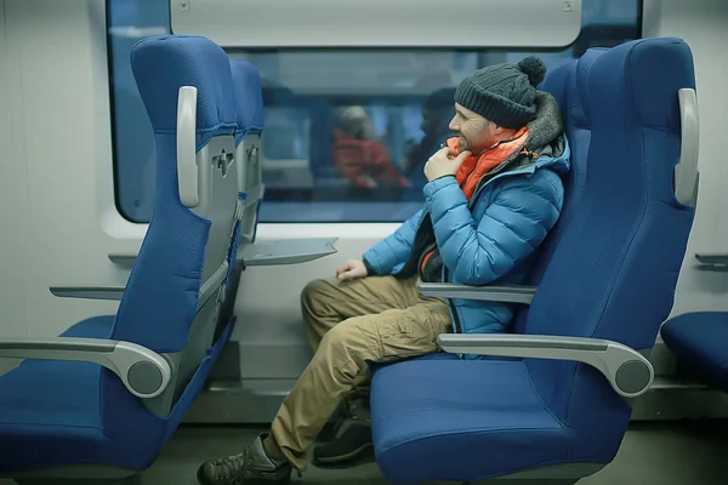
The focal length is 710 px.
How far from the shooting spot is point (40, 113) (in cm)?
276

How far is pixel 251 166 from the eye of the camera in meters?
2.45

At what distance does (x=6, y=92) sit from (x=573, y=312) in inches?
89.7

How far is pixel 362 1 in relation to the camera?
2717 mm

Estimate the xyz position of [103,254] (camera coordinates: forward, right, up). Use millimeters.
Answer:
(2828, -1040, -46)

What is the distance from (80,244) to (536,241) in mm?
1809

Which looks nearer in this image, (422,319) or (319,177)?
(422,319)

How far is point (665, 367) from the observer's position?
2.94 m

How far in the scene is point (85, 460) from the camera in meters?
1.64

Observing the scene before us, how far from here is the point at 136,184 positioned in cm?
294

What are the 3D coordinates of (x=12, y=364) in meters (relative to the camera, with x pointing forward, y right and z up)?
(1.63, -0.81, -0.28)

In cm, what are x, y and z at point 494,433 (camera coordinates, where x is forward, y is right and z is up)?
(158, 29, -43)

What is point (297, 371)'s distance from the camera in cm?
294

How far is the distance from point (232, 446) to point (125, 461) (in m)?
1.07

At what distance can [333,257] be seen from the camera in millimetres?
2873

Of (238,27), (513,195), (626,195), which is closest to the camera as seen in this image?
(626,195)

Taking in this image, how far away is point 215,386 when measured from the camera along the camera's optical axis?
2.83 meters

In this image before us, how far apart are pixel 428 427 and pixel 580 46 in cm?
192

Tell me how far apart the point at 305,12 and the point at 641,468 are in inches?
82.7

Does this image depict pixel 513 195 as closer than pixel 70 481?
No

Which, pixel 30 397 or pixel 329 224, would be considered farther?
pixel 329 224

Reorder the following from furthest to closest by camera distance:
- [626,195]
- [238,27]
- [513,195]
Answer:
[238,27], [513,195], [626,195]

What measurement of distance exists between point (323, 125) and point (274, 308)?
79 cm
